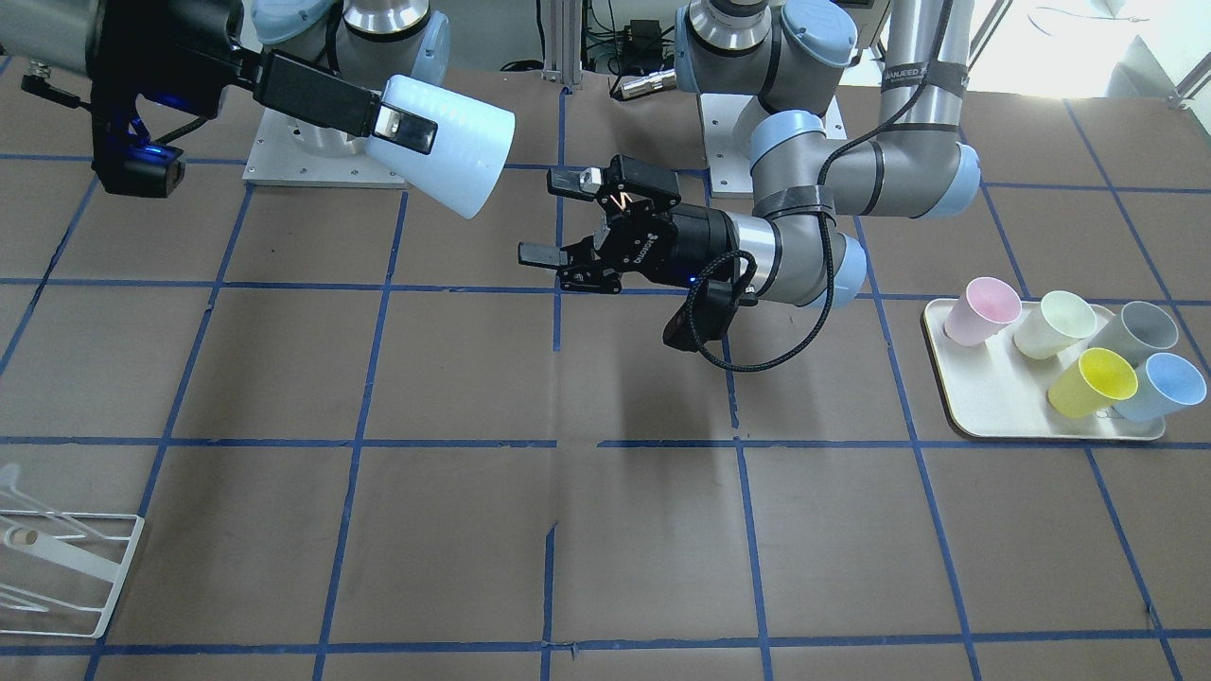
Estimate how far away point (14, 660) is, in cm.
69.5
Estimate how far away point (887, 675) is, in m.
0.74
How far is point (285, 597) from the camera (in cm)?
74.7
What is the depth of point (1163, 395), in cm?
85.0
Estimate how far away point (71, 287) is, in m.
0.94
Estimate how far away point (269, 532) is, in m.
0.78
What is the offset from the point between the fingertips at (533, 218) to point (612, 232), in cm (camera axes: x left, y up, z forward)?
-6.6, -1.0, 0.9
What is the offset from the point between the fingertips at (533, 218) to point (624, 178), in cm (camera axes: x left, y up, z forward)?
-7.5, 2.1, -4.6
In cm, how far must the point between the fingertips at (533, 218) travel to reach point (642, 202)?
9.3
